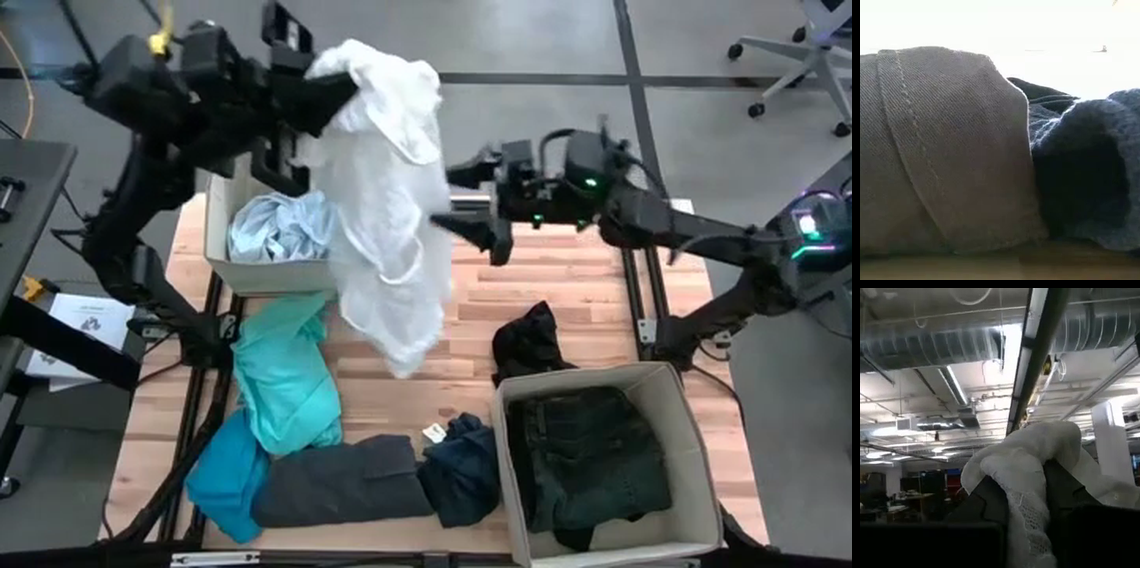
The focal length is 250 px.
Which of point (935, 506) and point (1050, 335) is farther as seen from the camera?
point (935, 506)

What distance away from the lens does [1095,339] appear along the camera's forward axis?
268.3 cm

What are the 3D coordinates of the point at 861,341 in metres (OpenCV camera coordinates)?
(-1.357, -0.840, 2.385)

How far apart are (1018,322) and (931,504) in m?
4.125

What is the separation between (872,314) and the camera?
252.3cm

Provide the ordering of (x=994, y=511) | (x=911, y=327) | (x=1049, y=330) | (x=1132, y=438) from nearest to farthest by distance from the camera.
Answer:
(x=994, y=511) < (x=1049, y=330) < (x=911, y=327) < (x=1132, y=438)

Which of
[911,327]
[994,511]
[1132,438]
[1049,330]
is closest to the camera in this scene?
[994,511]

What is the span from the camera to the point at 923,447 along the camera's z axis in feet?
18.557

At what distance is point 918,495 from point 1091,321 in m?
4.489

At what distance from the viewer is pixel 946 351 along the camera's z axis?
2567mm

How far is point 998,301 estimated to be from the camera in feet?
8.015

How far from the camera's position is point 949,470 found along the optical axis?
18.051 feet

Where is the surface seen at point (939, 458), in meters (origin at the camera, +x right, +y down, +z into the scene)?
(-1.367, 0.695, 5.631)

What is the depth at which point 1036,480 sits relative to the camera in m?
0.085

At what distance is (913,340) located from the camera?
2409 millimetres

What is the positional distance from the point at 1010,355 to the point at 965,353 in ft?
1.677

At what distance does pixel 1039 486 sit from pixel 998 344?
2659mm

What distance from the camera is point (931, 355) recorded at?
2565 mm

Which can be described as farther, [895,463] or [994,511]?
[895,463]

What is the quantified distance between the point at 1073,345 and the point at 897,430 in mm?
4258

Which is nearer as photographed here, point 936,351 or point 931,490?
point 936,351

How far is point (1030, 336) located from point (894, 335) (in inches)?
55.00

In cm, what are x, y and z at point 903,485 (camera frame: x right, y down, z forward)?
(-207.3, 123.9, 526.5)
